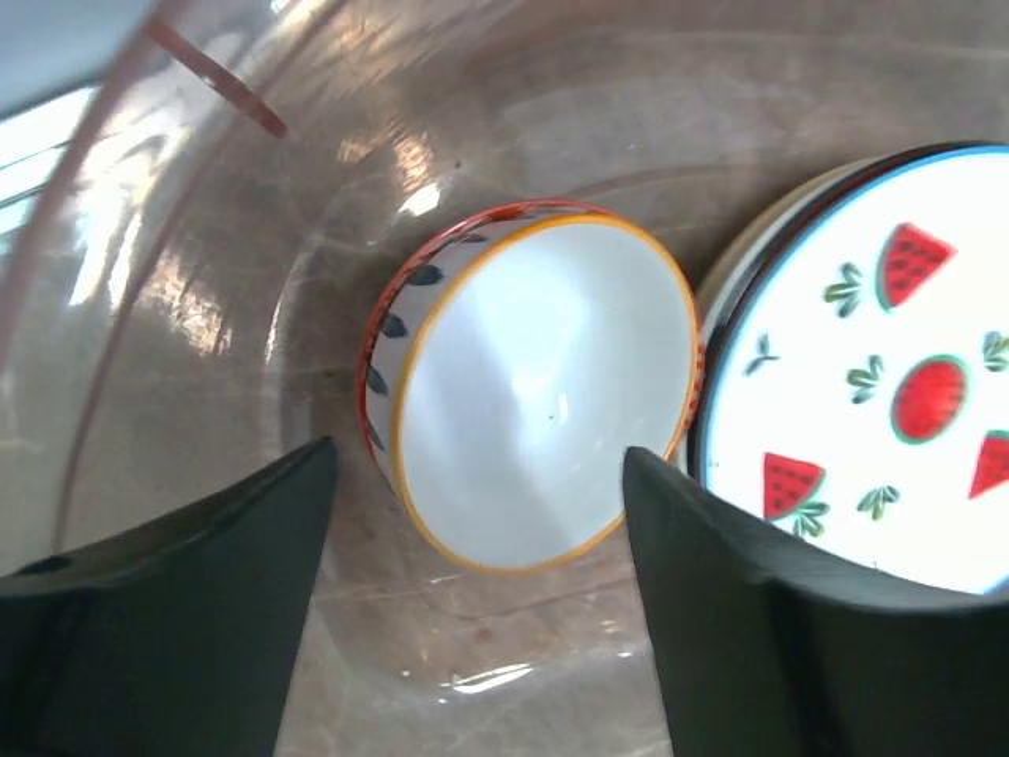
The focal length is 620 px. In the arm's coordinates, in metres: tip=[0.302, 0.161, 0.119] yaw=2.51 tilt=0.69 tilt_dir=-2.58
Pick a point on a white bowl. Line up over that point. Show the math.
White bowl: at (593, 371)
Where the gripper would land: (413, 363)
Error right in the picture ≈ 0.050 m
Error up in the picture ≈ 0.008 m
Picture right, in the arm's axes = (cos(yaw), sin(yaw)) = (cos(2.51), sin(2.51)) = (-0.807, 0.590)
Picture up, in the arm's axes = (-sin(yaw), cos(yaw)) = (-0.590, -0.807)
Move = error right × picture right + error up × picture up = 0.050 × (-0.807, 0.590) + 0.008 × (-0.590, -0.807) = (-0.045, 0.023) m
Target = tip + move = (0.302, 0.161) + (-0.045, 0.023) = (0.257, 0.184) m
Distance to move = √((-0.045)² + 0.023²) = 0.051 m
Already lined up (within 0.02 m)? 0.051 ≥ 0.02, so no
